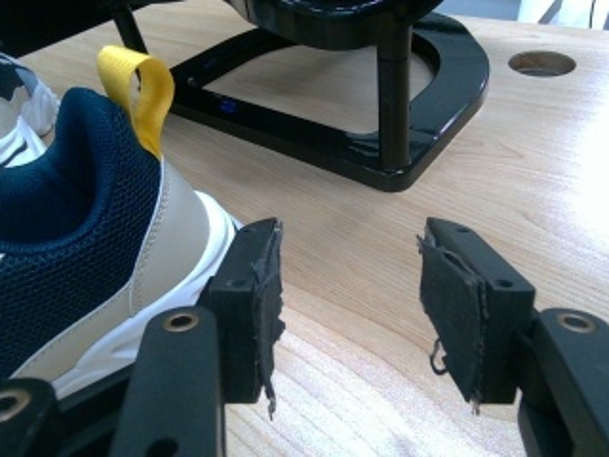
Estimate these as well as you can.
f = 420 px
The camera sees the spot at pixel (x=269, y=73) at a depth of 0.382m.
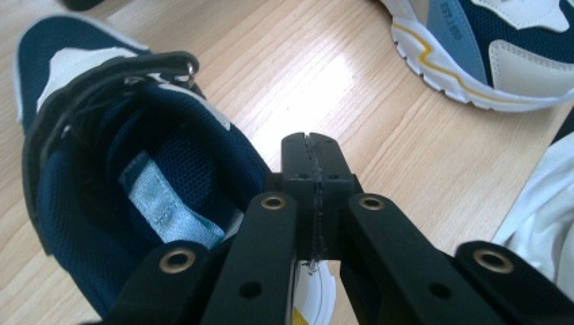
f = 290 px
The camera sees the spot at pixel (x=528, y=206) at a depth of 0.250m.
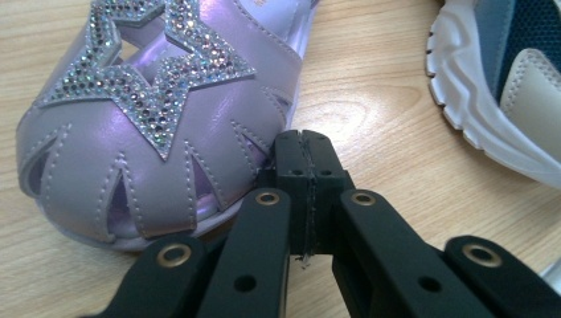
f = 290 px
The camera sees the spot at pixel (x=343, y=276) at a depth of 0.076m.
